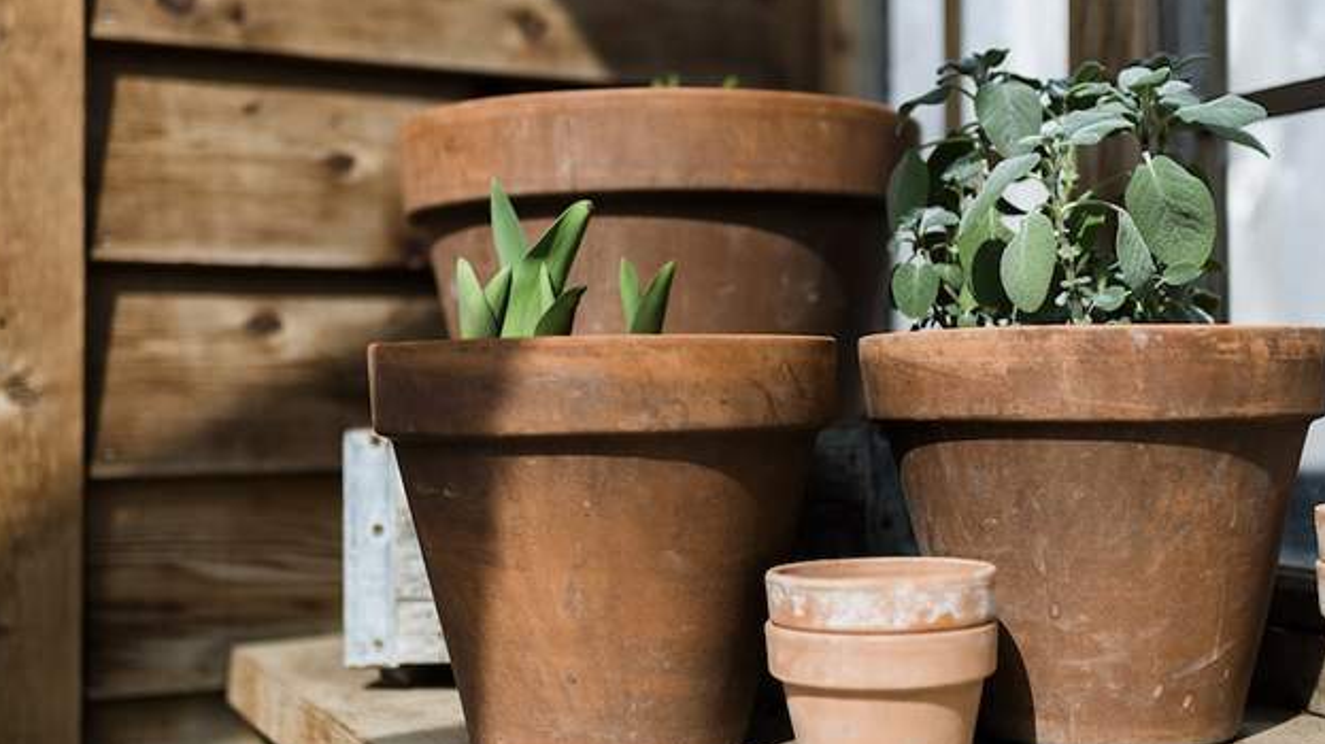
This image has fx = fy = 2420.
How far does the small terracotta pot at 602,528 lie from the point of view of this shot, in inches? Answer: 42.2
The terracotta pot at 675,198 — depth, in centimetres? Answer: 125.4
